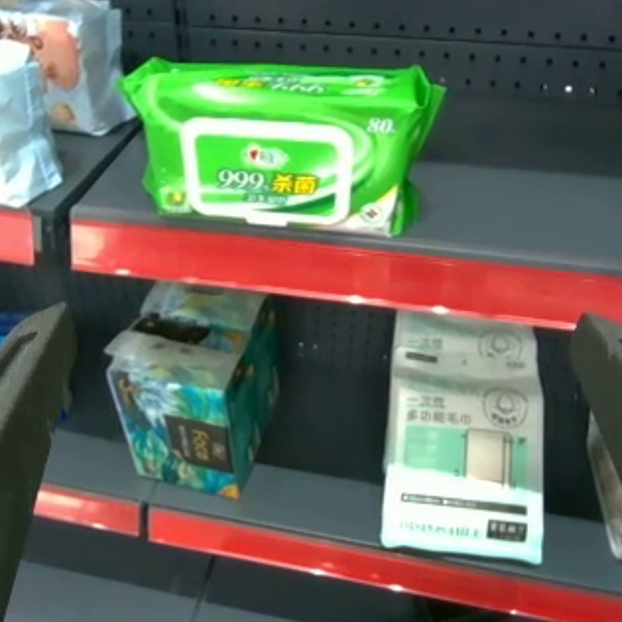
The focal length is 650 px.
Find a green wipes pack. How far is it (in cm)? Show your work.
Position in the image: (286, 142)
Opposite edges: (148, 142), (418, 151)
Size in pixels = sqrt((418 - 148)**2 + (151 - 142)**2) = 270 px
Actual size ~ 17.8 cm
Depth = focal length * actual size / size in pixels = 650 * 17.8 / 270 = 42.9 cm
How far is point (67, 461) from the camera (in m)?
0.774
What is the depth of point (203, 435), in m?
0.677
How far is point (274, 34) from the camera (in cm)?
64.1
